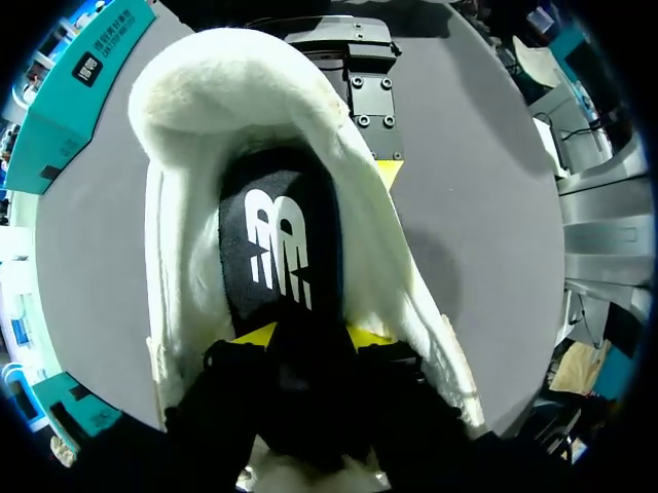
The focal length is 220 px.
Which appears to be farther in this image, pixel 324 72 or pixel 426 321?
pixel 324 72

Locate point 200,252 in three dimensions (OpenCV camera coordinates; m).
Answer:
(-0.053, 0.003, 0.086)

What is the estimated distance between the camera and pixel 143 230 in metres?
0.143

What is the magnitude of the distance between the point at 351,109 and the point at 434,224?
0.331 ft

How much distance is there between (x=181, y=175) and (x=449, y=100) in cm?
22.2

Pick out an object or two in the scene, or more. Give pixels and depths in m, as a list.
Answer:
- insole (279, 241): 0.101 m

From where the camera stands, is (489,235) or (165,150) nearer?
(165,150)

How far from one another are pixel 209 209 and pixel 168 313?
51 millimetres

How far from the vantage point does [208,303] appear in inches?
3.48

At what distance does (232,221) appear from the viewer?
99mm

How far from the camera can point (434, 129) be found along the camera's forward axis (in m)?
0.145

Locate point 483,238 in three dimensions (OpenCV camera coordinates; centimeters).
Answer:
(13.4, -0.6, 14.3)

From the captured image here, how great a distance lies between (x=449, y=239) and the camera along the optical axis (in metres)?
0.143

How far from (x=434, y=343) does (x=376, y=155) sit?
7.8cm

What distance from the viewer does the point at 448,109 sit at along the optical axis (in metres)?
0.145

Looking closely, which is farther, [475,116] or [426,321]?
[475,116]

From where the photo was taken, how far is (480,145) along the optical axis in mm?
145

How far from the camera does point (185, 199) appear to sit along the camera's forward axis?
0.070 meters
